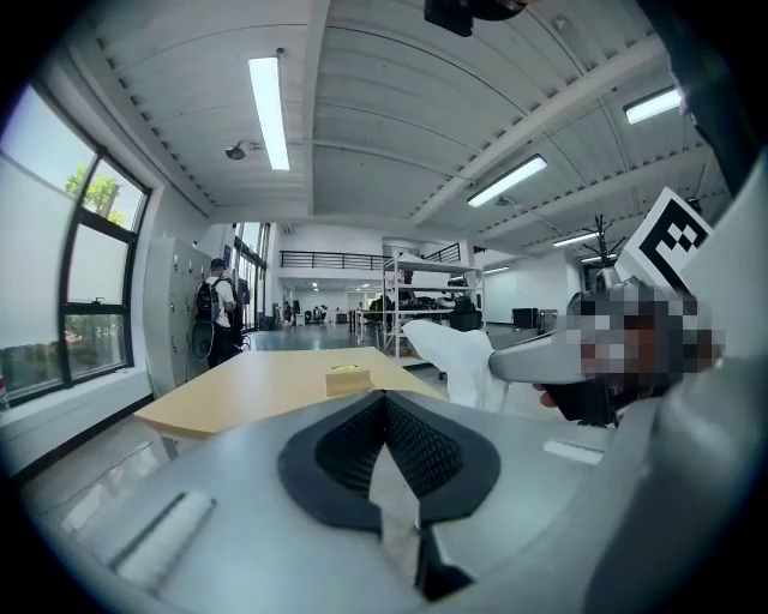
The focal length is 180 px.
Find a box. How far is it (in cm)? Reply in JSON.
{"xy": [349, 379], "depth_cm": 61.5}
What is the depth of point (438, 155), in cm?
169.2
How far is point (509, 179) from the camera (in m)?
1.553
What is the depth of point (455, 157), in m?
1.705
